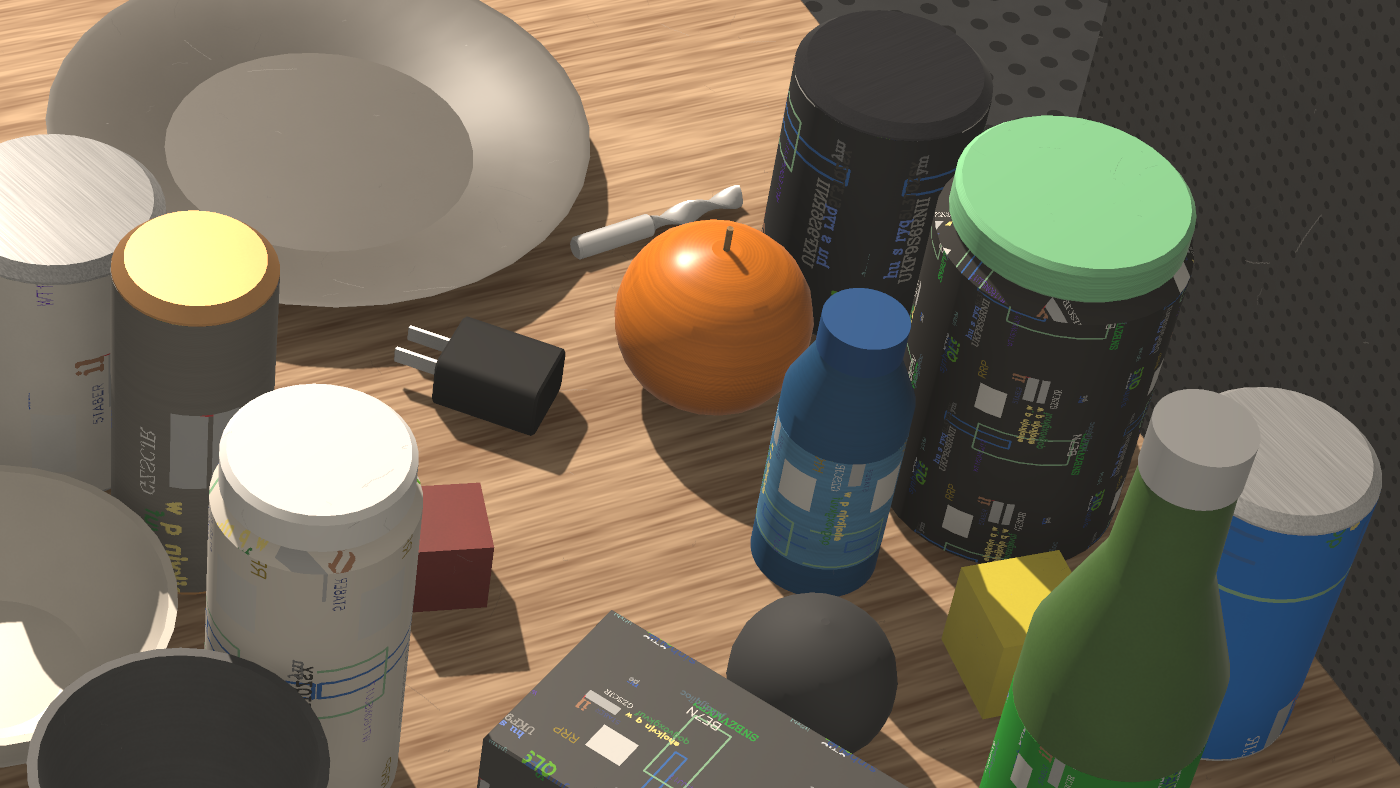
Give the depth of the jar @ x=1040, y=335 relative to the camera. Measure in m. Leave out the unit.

1.03

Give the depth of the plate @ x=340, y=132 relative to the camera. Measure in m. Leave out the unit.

1.24

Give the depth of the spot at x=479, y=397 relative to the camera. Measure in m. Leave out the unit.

1.13

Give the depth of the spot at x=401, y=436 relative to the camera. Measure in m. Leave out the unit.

0.92

